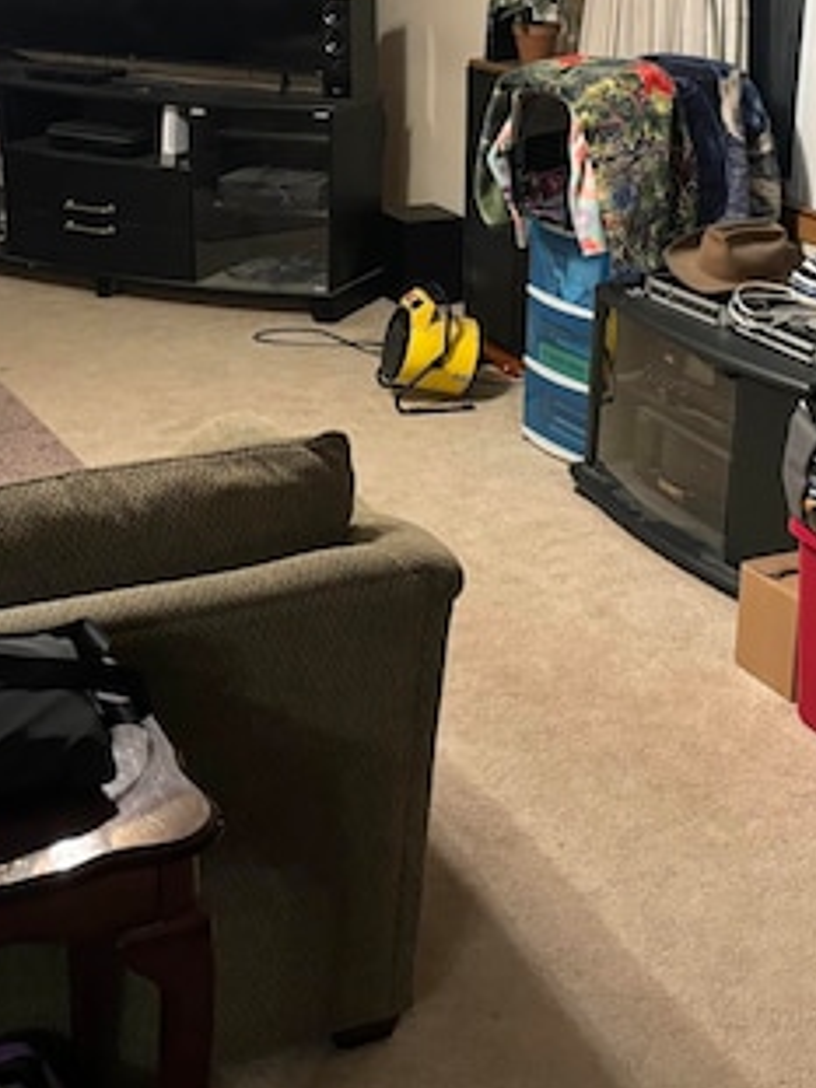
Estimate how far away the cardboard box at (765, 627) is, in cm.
320.5
